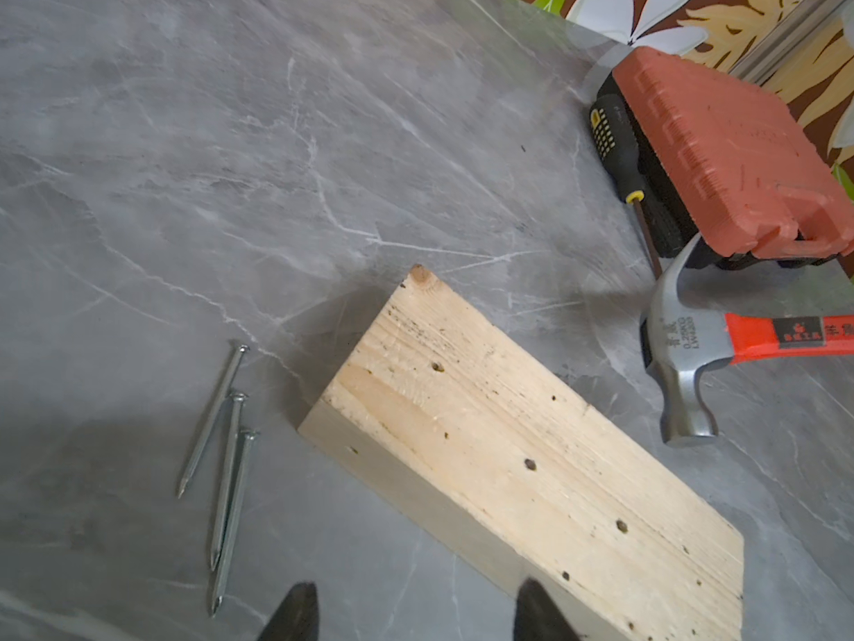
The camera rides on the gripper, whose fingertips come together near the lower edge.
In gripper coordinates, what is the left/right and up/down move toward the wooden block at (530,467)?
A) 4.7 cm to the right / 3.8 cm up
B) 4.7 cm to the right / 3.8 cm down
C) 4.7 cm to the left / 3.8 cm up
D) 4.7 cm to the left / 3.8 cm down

B

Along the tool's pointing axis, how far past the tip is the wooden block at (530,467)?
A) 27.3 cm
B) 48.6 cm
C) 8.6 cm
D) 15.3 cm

C

